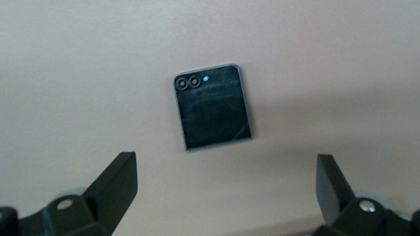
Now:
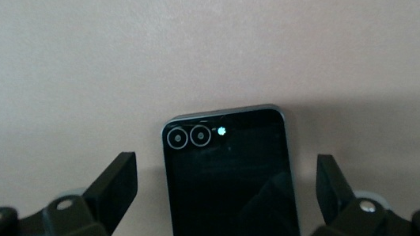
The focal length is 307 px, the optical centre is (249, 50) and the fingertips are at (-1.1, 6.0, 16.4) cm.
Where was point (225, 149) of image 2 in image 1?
[208, 88]
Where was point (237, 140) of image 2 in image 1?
[215, 84]
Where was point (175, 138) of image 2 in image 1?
[180, 83]
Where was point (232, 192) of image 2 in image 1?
[214, 112]
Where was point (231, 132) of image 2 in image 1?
[211, 79]
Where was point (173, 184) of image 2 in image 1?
[182, 109]
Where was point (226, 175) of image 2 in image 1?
[210, 103]
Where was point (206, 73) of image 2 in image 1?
[196, 49]
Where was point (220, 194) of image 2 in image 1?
[207, 114]
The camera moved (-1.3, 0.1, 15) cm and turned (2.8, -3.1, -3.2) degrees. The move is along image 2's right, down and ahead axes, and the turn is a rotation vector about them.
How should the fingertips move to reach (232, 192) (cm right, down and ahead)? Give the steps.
Same point in image 1: (214, 112)
Lens distortion: small
Corrected for the turn = (214, 112) rotated by (-2.8, 3.1, 3.2) degrees = (227, 126)
Parallax in y = 126 - 192 = -66 px
Pixels from centre = 126 - 50 = 76 px
Depth = (focal length × move down - pixels from centre × move ahead) / parallax = (307 × 0.1 - 76 × 15) / (-66) = (30.7 - 1140) / (-66) = -1109.3 / (-66) = 16.8 cm
Right of the camera = (x - centre x) × depth / focal length = (232 - 249) × 16.8 / 307 = -0.9 cm
Down from the camera = (y - centre y) × depth / focal length = (192 - 50) × 16.8 / 307 = 7.8 cm
Offset = (right, down, depth) - fingertips = (-0.9, 7.8, 16.8) - (-1.1, 6.0, 16.4) = (0.2, 1.8, 0.4) cm
Between the fingers? no
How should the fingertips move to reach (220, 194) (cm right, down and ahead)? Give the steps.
Same point in image 1: (207, 114)
Lens distortion: small
Corrected for the turn = (207, 114) rotated by (-2.8, 3.1, 3.2) degrees = (219, 127)
Parallax in y = 127 - 194 = -67 px
Pixels from centre = 127 - 50 = 77 px
Depth = (focal length × move down - pixels from centre × move ahead) / parallax = (307 × 0.1 - 77 × 15) / (-67) = (30.7 - 1155) / (-67) = -1124.3 / (-67) = 16.8 cm
Right of the camera = (x - centre x) × depth / focal length = (220 - 249) × 16.8 / 307 = -1.6 cm
Down from the camera = (y - centre y) × depth / focal length = (194 - 50) × 16.8 / 307 = 7.9 cm
Offset = (right, down, depth) - fingertips = (-1.6, 7.9, 16.8) - (-1.1, 6.0, 16.4) = (-0.5, 1.9, 0.4) cm
Between the fingers? no
